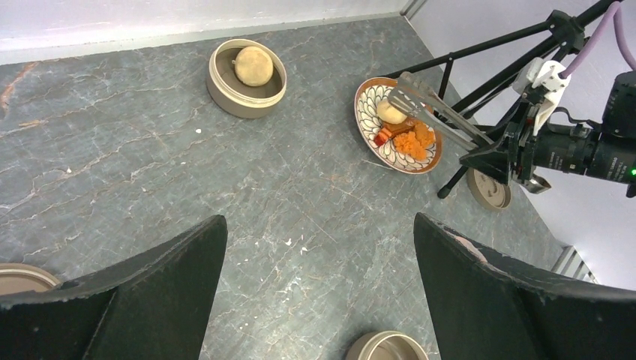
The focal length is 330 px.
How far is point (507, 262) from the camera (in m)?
0.089
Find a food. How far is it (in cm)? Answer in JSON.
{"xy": [253, 61], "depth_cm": 48.7}
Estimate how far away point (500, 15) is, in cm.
72.4
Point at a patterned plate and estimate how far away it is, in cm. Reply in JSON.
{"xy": [374, 90], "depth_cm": 63.3}
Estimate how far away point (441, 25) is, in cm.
82.7
